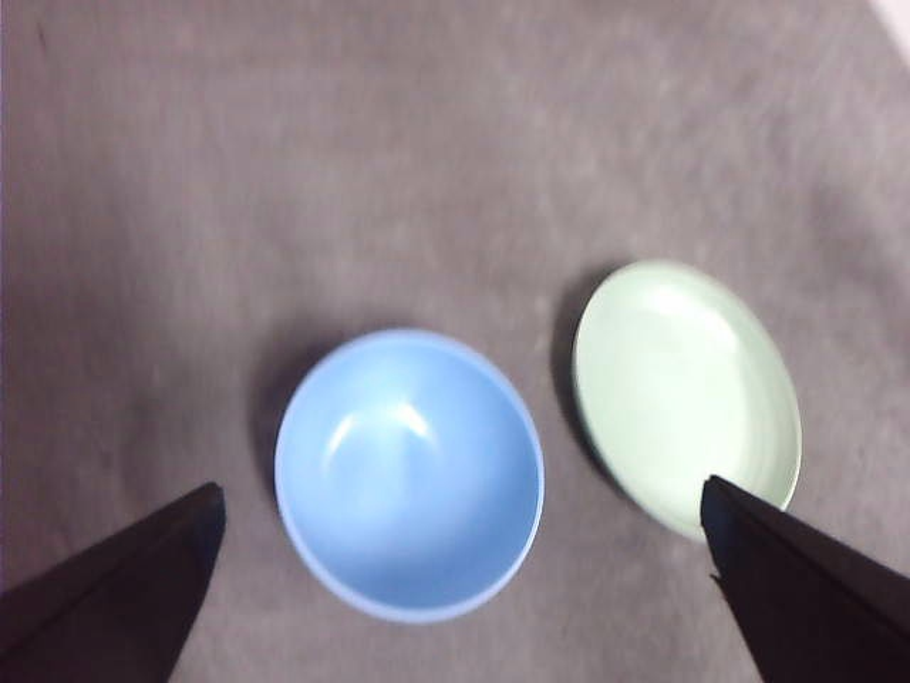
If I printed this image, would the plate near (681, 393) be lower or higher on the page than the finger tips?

Higher

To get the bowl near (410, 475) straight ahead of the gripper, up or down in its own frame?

Down

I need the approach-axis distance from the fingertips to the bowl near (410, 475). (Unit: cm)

Approximately 20.8 centimeters

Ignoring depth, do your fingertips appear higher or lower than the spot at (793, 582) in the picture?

Higher

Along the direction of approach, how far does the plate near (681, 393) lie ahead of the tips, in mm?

Approximately 320 millimeters

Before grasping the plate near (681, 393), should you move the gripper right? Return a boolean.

True

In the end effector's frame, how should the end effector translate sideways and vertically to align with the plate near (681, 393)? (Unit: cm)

Right 15.5 centimeters; down 12.7 centimeters

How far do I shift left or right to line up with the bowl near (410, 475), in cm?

Left 3.2 centimeters

